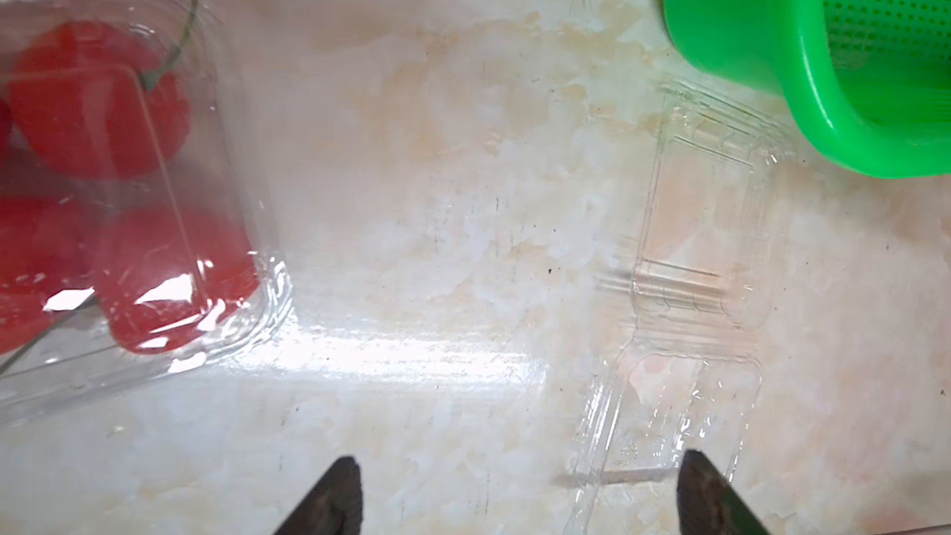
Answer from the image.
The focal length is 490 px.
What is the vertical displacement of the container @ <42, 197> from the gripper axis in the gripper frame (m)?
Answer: 0.032 up
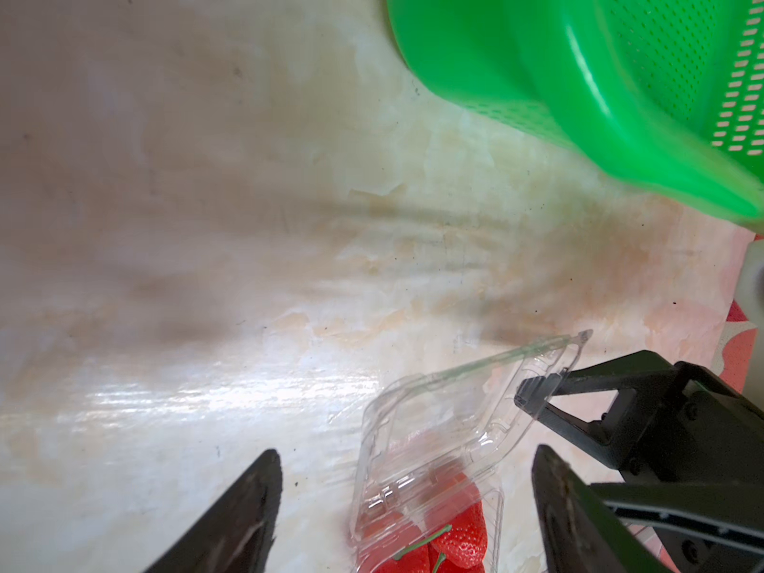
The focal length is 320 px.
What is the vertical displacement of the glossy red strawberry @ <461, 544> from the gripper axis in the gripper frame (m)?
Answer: 0.128 down
